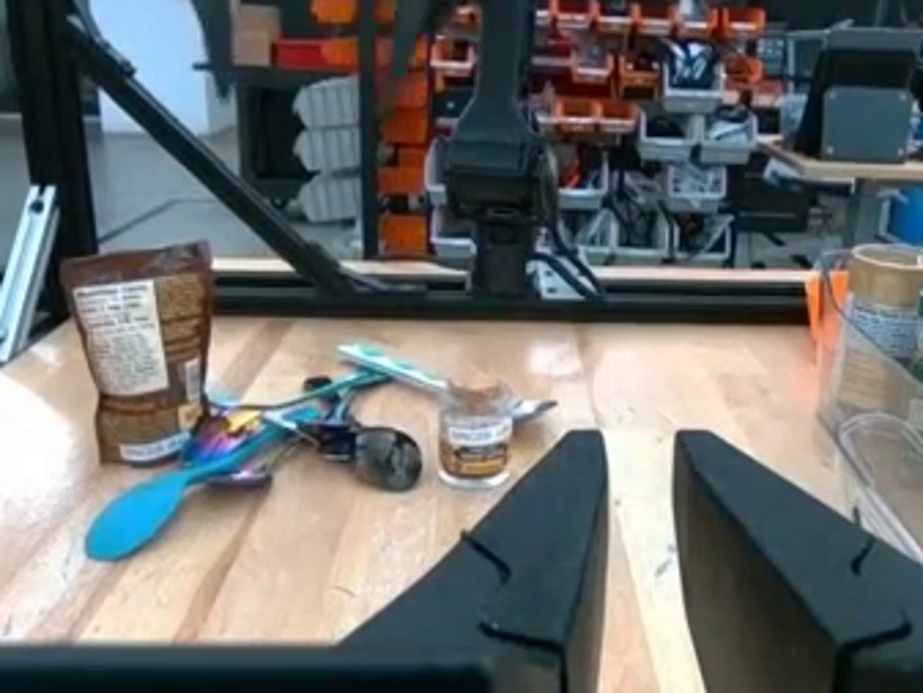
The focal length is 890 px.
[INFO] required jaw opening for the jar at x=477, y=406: 4 cm.
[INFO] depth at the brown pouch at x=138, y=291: 47 cm.
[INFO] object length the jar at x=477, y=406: 6 cm.
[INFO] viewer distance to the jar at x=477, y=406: 48 cm.
